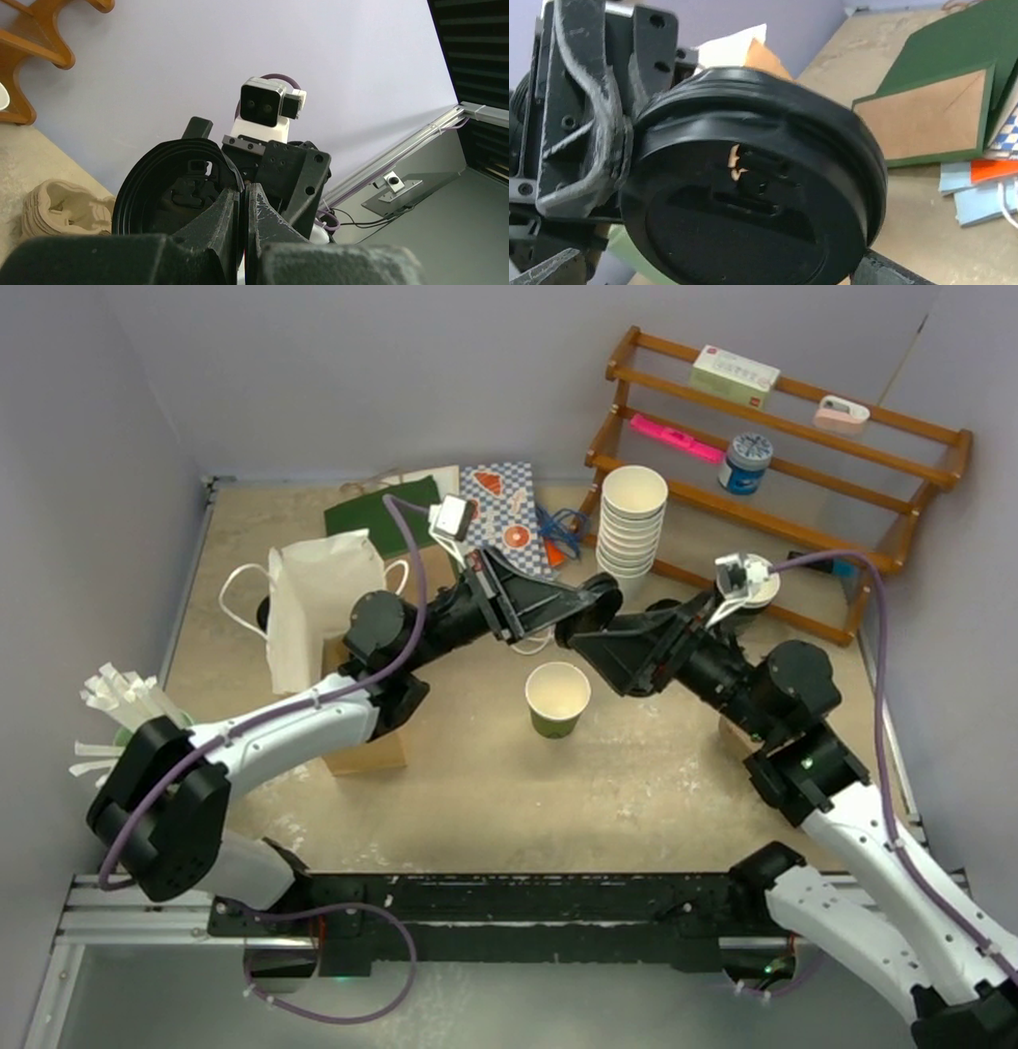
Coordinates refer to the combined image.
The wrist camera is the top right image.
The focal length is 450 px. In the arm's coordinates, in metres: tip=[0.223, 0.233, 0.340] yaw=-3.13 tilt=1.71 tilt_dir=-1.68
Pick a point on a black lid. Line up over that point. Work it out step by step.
Black lid: at (751, 200)
Going straight down, the gripper lands at: (717, 257)
Offset right in the image ~ 0.027 m
Offset up in the image ~ -0.007 m, after correcting for the viewing angle (in raw pixels, the point is above the landing spot)
Image right, in the arm's axes = (cos(yaw), sin(yaw)) = (cos(-3.13), sin(-3.13)) = (-1.000, -0.012)
Image up, in the arm's axes = (-sin(yaw), cos(yaw)) = (0.012, -1.000)
Move = offset right * image right + offset up * image up = 0.027 * (-1.000, -0.012) + (-0.007) * (0.012, -1.000) = (-0.027, 0.007) m
Goal = tip + move = (0.223, 0.233) + (-0.027, 0.007) = (0.196, 0.240) m
Distance to move = sqrt((-0.027)**2 + 0.007**2) = 0.028 m
Lined up before moving (within 0.02 m)? 0.028 >= 0.02, so no
